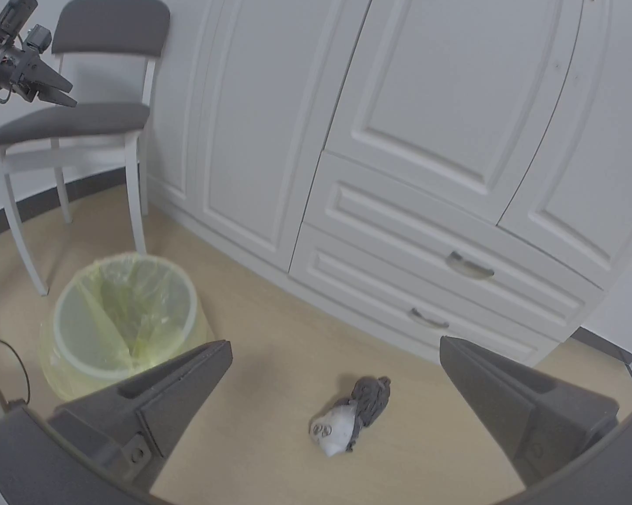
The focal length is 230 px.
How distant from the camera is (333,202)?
1.646 feet

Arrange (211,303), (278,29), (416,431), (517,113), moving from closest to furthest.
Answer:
1. (517,113)
2. (278,29)
3. (416,431)
4. (211,303)

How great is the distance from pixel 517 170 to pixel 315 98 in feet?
1.409

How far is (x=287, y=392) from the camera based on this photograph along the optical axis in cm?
47.5

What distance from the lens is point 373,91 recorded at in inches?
14.12

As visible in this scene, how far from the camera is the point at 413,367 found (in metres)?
0.596

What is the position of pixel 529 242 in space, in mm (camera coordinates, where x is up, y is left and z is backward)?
(9, -440, -354)

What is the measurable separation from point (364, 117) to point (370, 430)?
669mm

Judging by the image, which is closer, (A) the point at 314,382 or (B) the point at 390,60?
(B) the point at 390,60

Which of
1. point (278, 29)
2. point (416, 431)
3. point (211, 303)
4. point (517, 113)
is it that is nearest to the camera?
point (517, 113)

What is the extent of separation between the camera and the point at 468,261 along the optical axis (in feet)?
1.390

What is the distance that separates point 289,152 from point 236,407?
56.9cm

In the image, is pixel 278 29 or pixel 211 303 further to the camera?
pixel 211 303

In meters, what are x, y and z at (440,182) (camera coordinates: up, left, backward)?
(0.133, -0.241, -0.388)

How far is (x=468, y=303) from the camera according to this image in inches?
18.52

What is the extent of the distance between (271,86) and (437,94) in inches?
14.05

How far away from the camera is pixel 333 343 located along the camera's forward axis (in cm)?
61.7

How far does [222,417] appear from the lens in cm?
39.3

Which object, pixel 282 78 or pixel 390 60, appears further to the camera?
pixel 282 78

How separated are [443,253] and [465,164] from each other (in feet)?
0.626

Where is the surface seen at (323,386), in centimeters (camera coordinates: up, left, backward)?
(-32.2, -1.4, -50.6)

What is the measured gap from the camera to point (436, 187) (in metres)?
0.395

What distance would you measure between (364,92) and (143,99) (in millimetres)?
709
